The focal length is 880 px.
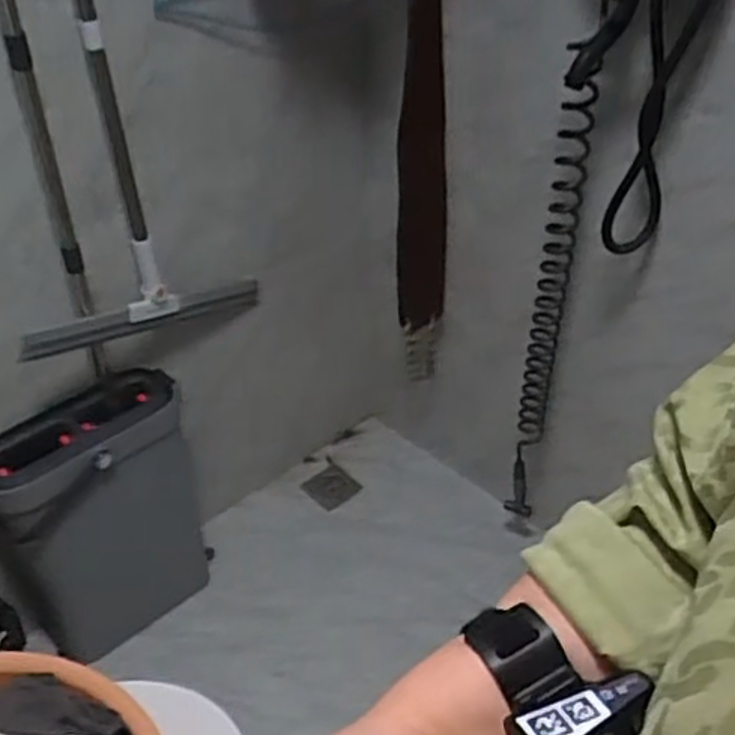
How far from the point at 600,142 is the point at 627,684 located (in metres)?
0.965

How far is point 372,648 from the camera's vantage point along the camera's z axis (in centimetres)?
158.2

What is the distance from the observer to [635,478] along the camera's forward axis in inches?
17.77

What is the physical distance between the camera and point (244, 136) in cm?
144.8

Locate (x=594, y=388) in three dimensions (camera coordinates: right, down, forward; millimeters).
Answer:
(379, 39, 1475)

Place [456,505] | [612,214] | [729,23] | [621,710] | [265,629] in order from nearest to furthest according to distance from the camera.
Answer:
[621,710], [729,23], [612,214], [265,629], [456,505]

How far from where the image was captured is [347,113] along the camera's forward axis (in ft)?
5.042

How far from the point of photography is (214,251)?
155.5 cm

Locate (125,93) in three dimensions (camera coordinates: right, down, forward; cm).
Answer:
(-33.6, -37.6, 125.4)

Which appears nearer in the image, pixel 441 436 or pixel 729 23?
pixel 729 23

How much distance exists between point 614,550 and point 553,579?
0.106 ft

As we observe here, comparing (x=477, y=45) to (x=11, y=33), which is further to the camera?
(x=477, y=45)

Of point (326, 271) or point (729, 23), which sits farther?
point (326, 271)

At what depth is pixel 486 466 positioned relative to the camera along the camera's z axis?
1785 millimetres

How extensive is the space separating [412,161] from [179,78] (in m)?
0.446

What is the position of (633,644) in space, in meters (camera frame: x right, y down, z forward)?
(0.123, 0.129, 0.399)

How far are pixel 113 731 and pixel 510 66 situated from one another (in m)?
1.069

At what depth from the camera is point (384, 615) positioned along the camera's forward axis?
1635mm

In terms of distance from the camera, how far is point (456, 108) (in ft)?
4.919

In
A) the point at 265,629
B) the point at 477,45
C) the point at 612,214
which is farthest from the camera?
the point at 265,629

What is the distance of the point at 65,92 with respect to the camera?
1193mm

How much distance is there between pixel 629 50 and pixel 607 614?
90.2 centimetres

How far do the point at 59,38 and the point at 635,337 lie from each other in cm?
90.7
